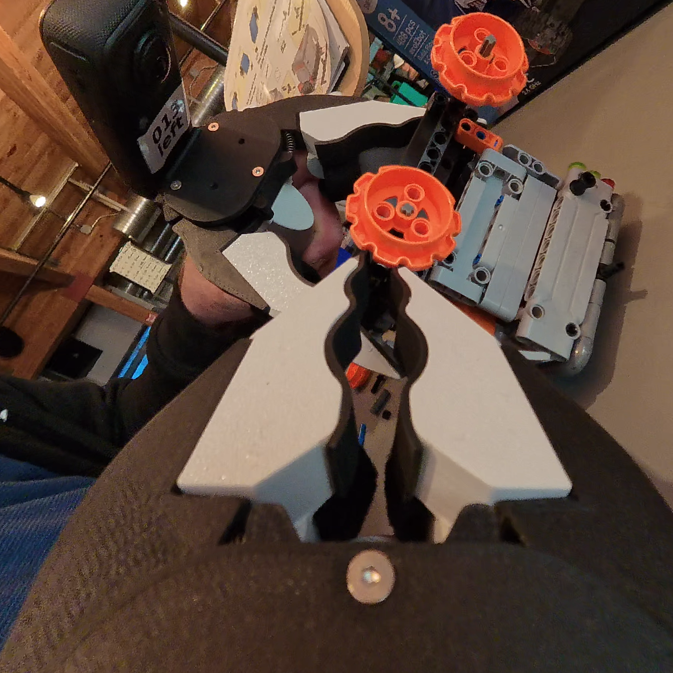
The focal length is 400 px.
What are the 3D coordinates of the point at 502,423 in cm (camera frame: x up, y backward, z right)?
(-1.5, -7.3, 3.1)

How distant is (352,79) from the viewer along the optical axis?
14.32 inches

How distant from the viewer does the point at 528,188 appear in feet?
0.548

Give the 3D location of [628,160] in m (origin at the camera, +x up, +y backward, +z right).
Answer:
(0.100, -0.201, 0.165)

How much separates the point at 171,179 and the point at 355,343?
0.521 feet

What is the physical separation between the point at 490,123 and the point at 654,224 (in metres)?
0.318

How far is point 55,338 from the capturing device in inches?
202.87

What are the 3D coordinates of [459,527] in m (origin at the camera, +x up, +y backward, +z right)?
(-0.027, -0.059, 0.018)

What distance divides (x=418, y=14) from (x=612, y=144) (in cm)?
24.2

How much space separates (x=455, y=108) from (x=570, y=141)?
0.161 m

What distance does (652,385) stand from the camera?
0.465 ft

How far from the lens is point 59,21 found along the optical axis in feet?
0.435

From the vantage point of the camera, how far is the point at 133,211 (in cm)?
487.1

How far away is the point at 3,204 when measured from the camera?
386.8 centimetres

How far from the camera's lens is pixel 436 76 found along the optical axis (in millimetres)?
404

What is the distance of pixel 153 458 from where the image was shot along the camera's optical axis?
0.240 ft
